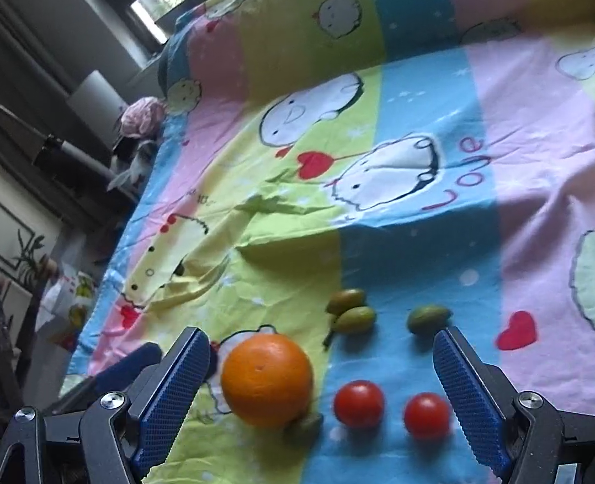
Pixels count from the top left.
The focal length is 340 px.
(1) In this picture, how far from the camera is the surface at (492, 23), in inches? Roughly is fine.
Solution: 14 inches
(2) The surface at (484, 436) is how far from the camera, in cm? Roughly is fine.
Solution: 7 centimetres
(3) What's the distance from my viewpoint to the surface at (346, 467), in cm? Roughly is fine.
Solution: 18 centimetres
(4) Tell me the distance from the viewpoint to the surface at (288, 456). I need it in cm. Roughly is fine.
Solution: 20 centimetres
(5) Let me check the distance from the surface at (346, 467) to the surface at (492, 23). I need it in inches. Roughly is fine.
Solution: 22 inches
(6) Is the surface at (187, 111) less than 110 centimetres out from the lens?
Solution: Yep
